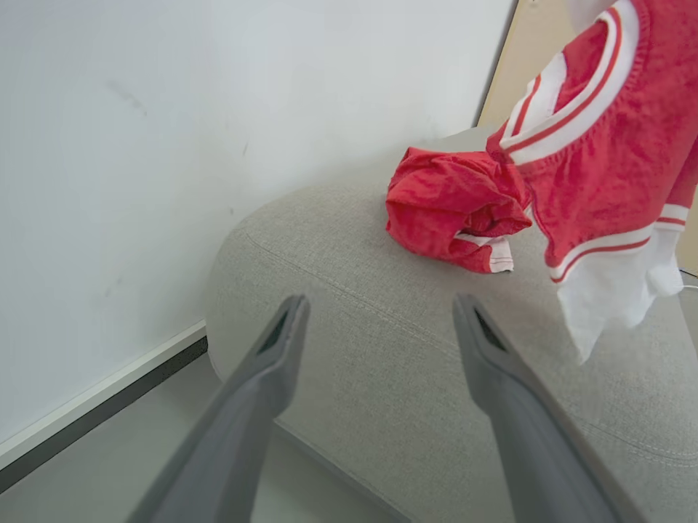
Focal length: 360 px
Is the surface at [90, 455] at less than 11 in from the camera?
no
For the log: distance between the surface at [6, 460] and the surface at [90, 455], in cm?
9.3 cm
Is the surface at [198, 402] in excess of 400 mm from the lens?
yes
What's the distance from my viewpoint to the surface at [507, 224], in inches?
14.4 in
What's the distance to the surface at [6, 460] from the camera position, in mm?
412 mm
